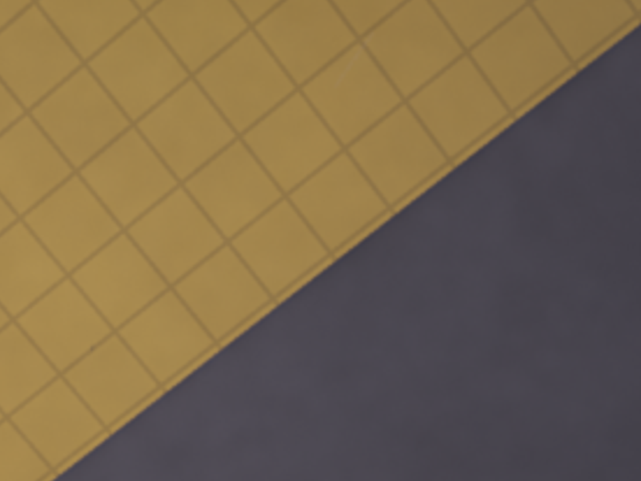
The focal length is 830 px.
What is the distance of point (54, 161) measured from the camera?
0.805ft

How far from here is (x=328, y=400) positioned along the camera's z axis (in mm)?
262

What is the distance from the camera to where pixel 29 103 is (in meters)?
0.243

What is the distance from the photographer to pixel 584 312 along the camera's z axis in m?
0.265

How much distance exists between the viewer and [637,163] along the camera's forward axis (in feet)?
0.857

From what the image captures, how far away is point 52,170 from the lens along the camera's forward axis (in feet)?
0.805

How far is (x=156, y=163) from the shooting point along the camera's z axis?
0.813 feet

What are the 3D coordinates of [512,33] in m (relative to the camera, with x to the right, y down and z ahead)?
(0.055, -0.060, 0.252)

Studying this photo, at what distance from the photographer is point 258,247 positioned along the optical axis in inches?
9.96

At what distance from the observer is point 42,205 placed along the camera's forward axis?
0.246m
